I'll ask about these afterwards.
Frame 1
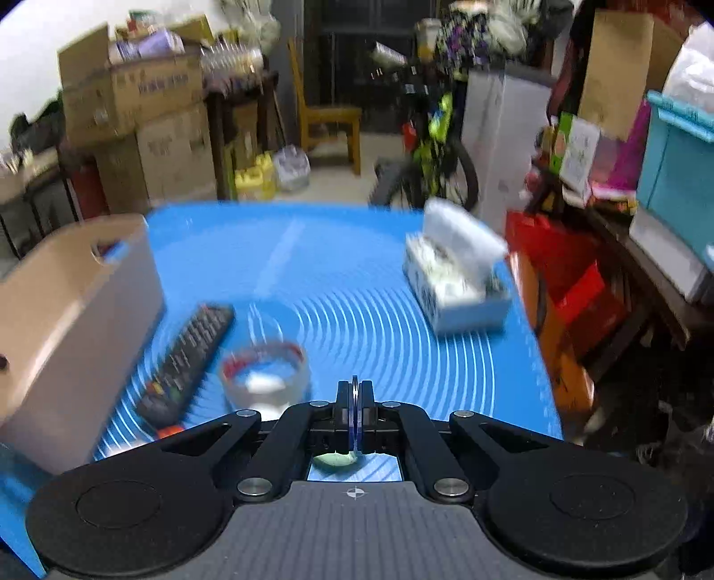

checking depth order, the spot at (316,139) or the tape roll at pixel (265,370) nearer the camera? The tape roll at pixel (265,370)
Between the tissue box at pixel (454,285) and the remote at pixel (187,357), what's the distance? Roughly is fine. 29 centimeters
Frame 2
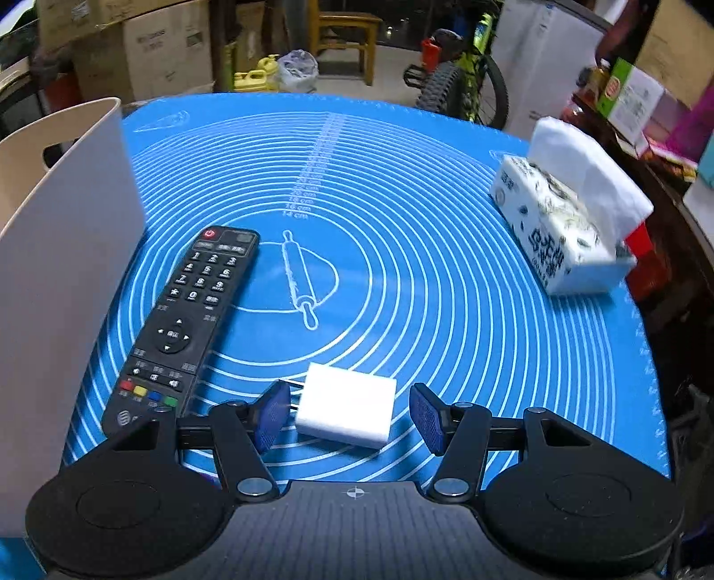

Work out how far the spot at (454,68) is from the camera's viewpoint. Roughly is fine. 51 centimeters
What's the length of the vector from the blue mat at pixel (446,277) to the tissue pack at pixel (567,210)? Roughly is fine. 12 centimeters
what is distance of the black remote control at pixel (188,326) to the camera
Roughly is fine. 18 centimeters
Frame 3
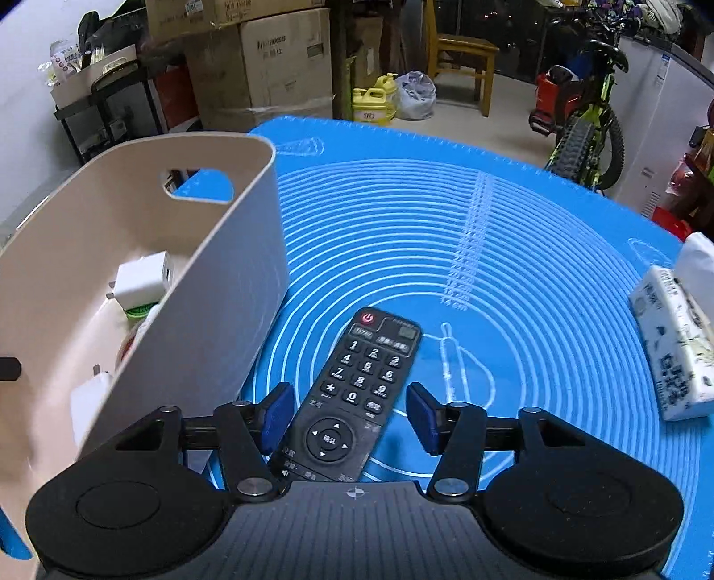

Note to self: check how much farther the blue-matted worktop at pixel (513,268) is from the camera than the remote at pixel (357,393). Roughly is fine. 8 centimeters
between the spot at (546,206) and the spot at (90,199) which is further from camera The spot at (546,206)
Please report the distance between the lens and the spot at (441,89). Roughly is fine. 180 centimeters
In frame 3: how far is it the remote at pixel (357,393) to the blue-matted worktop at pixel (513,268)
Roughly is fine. 18 centimeters
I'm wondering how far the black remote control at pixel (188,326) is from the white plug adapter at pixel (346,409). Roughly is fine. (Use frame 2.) 10 centimeters
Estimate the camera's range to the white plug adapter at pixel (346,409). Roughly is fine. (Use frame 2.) 15 centimeters
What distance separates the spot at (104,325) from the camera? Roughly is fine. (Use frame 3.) 24 centimeters
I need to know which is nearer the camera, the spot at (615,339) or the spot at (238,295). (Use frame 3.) The spot at (238,295)
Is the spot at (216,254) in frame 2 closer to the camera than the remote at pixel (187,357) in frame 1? Yep
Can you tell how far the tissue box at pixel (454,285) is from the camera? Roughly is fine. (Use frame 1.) 34 centimeters
